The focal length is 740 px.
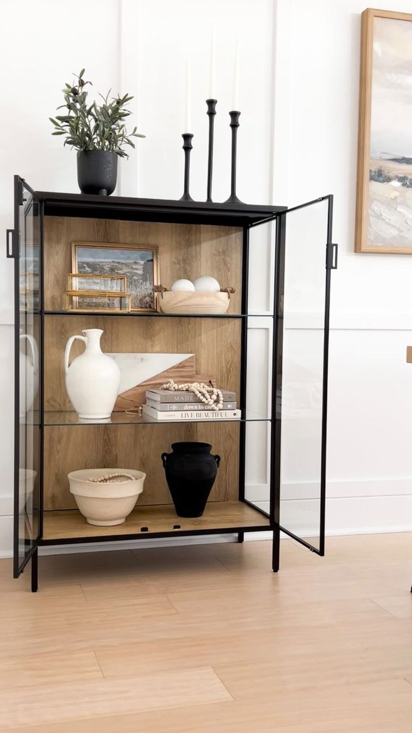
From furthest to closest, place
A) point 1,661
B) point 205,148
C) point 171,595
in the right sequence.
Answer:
point 205,148, point 171,595, point 1,661

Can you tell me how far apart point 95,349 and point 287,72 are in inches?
55.1

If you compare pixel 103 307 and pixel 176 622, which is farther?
pixel 103 307

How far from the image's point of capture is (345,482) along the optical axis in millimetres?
3183

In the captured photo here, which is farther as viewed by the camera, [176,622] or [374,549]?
[374,549]

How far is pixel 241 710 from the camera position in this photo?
5.54 feet

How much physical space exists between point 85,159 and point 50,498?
4.15ft

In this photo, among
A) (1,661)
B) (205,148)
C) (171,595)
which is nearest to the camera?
(1,661)

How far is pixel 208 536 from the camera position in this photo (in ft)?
10.0

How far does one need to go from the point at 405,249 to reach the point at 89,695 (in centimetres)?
222

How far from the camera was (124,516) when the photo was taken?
8.65 feet

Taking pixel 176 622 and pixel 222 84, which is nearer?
pixel 176 622

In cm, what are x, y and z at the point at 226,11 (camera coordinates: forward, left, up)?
(292, -8, 140)

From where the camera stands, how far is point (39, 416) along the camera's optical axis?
95.3 inches

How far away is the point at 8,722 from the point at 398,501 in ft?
6.86

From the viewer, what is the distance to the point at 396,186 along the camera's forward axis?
10.3 feet

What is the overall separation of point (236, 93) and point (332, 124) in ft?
2.15

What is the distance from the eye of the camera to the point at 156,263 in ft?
9.36

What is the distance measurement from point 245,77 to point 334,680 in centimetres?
226

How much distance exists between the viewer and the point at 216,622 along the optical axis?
220 cm

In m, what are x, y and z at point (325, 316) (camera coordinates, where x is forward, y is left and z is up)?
(2.46, -0.40, 0.17)

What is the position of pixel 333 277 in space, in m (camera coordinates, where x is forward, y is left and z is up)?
(3.12, -0.54, 0.38)

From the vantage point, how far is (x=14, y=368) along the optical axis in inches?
110
